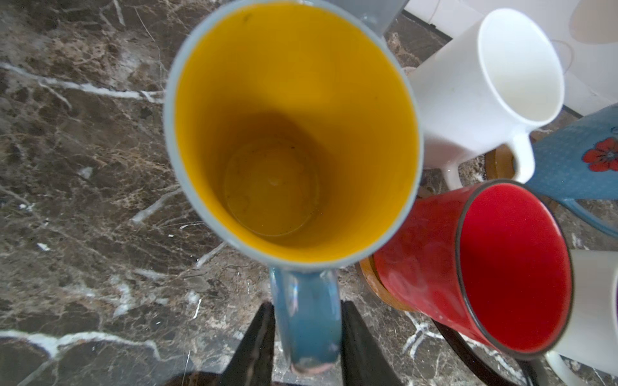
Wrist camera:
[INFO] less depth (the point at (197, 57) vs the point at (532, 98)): point at (197, 57)
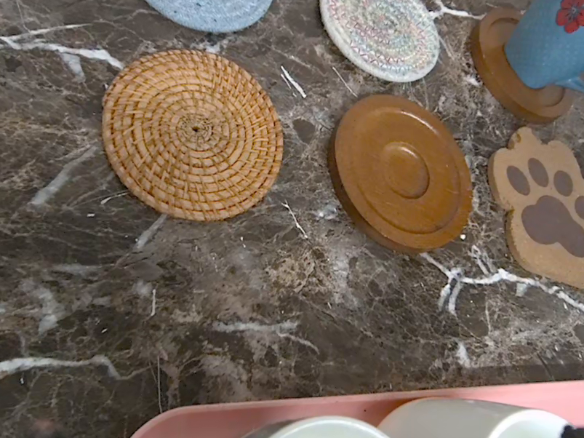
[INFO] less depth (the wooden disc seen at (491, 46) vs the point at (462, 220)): point at (462, 220)
